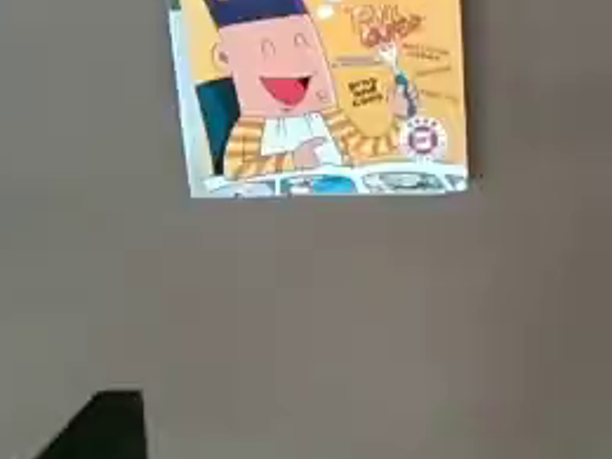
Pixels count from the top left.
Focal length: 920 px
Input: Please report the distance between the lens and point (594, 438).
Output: Roughly 68.3cm from the viewpoint.
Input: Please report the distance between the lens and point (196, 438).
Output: Roughly 74.2cm from the viewpoint.
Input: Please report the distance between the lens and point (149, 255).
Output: Roughly 68.6cm from the viewpoint.
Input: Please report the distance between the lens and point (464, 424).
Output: Roughly 69.7cm from the viewpoint.
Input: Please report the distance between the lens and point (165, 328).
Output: Roughly 70.7cm from the viewpoint.
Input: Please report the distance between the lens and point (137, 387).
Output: Roughly 73.2cm from the viewpoint.
